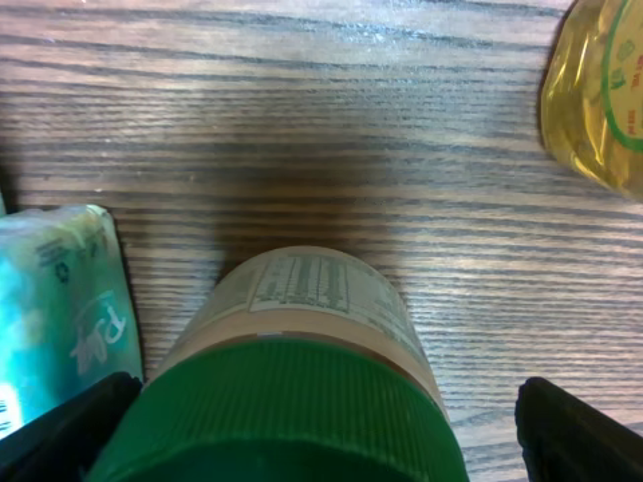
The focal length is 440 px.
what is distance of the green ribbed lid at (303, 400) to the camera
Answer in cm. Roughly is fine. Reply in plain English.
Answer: The z-distance from the camera to the green ribbed lid at (303, 400) is 6 cm.
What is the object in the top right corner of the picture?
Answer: a bottle of yellow liquid
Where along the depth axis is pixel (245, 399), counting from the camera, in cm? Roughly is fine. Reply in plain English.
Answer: The depth of pixel (245, 399) is 6 cm.
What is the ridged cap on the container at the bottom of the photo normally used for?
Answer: closing the container
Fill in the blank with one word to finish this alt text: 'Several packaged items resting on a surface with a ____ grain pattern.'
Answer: wood
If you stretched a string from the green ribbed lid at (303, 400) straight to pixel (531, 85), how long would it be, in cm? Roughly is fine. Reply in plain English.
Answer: A straight line from the green ribbed lid at (303, 400) to pixel (531, 85) would be 11 cm long.
